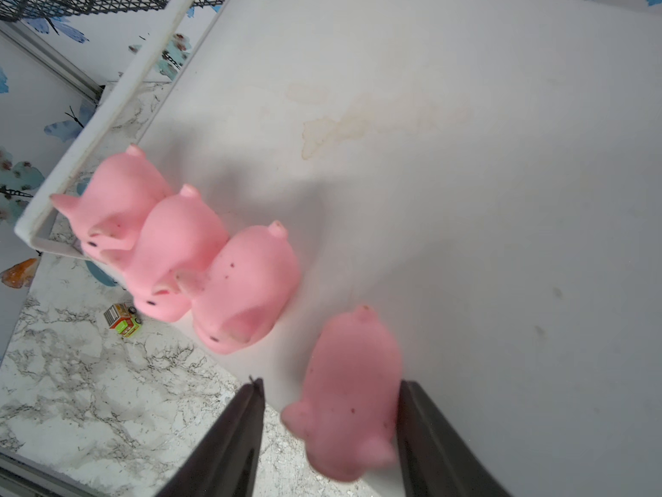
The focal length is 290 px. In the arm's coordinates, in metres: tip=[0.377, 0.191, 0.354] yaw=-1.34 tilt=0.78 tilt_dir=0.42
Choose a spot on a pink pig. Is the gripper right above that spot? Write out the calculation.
Pink pig: at (127, 187)
Going straight down, the gripper lands at: (323, 402)
Gap right in the picture ≈ -0.079 m
Gap up in the picture ≈ 0.073 m
Picture right, in the arm's axes = (cos(yaw), sin(yaw)) = (cos(-1.34), sin(-1.34)) = (0.229, -0.973)
Picture up, in the arm's axes = (-sin(yaw), cos(yaw)) = (0.973, 0.229)
Move = gap right × picture right + gap up × picture up = -0.079 × (0.229, -0.973) + 0.073 × (0.973, 0.229) = (0.053, 0.094) m
Goal = tip + move = (0.377, 0.191) + (0.053, 0.094) = (0.430, 0.285) m
Length of the move = √(0.053² + 0.094²) = 0.108 m
Lined up (within 0.02 m)? 0.108 ≥ 0.02, so no
